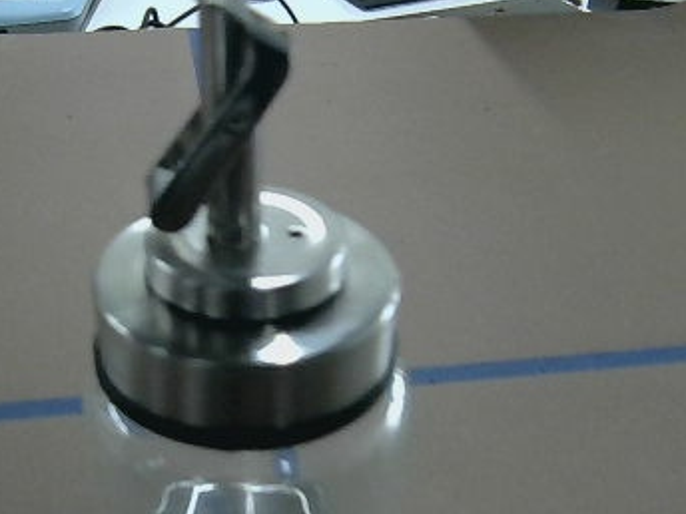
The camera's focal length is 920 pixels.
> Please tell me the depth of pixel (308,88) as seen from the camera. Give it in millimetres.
616 mm
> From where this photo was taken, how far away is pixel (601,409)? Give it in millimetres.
379 mm
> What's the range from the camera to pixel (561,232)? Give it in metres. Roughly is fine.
0.49 m
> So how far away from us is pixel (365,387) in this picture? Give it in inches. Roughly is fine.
6 in
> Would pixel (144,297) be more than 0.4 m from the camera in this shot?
no
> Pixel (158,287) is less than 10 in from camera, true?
yes
